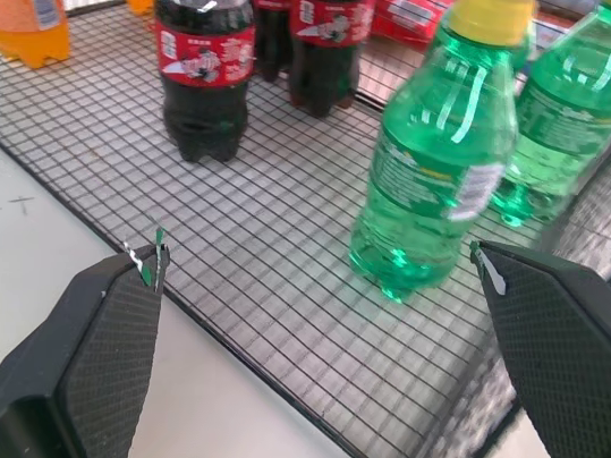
> What's the camera's distance to the green bottle at pixel (442, 153)?
Options: 0.074m | 0.118m | 0.190m | 0.046m
0.190m
> When you look at this photo, can you tell me which of the two, pixel (23, 342) or pixel (380, 255), is positioned farther away from the camera that took it?
Options: pixel (23, 342) | pixel (380, 255)
pixel (380, 255)
> Checking: how far is pixel (79, 389) from my camera right now?
Options: 0.127m | 0.028m | 0.013m | 0.059m
0.059m
> What's the camera depth reading for pixel (498, 214)?
Options: 0.217m | 0.094m | 0.142m | 0.330m
0.330m
> How far back from the lens is pixel (255, 328)?
Options: 0.452m | 0.246m
0.246m
